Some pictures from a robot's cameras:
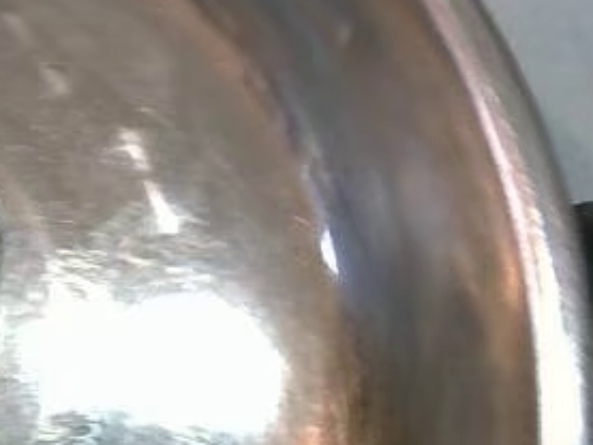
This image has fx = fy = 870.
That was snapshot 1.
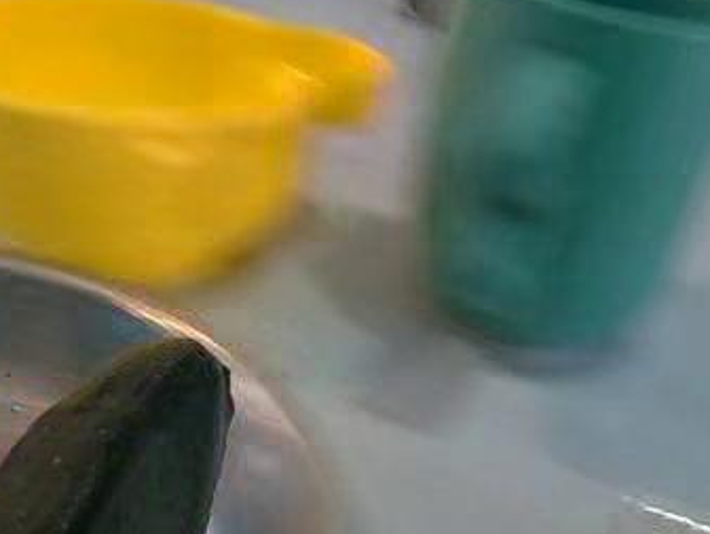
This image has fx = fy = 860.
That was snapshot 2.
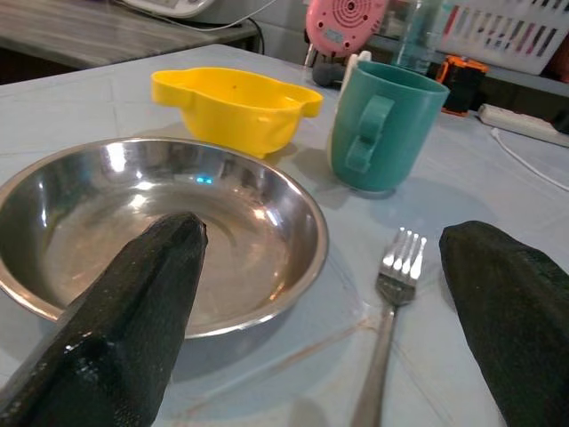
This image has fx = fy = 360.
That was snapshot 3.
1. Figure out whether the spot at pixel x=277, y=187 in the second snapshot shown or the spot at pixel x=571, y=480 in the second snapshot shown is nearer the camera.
spot at pixel x=571, y=480 in the second snapshot shown
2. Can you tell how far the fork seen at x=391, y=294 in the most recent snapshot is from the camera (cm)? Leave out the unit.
20.9
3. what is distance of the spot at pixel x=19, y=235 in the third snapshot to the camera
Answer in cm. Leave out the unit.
16.7
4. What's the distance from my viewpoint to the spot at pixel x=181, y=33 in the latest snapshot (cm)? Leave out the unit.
76.8
